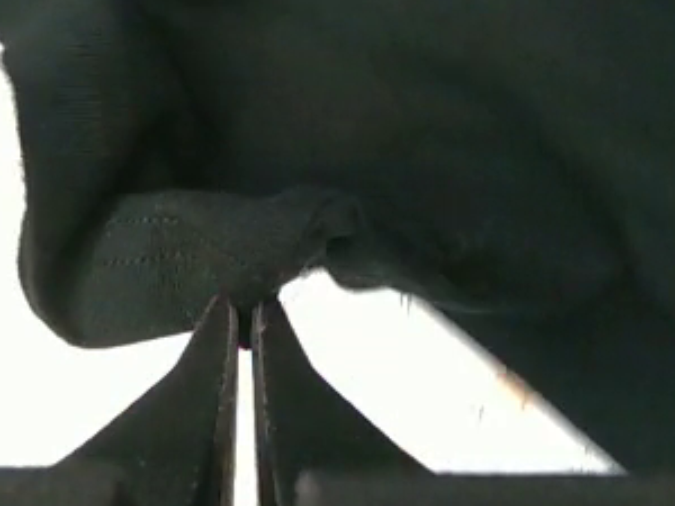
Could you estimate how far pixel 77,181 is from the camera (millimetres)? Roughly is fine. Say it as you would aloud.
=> One hundred seventy-three millimetres
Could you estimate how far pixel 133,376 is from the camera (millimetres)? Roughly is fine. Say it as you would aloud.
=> Two hundred sixty-six millimetres
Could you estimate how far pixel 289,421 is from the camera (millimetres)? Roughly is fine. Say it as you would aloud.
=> Ninety-four millimetres
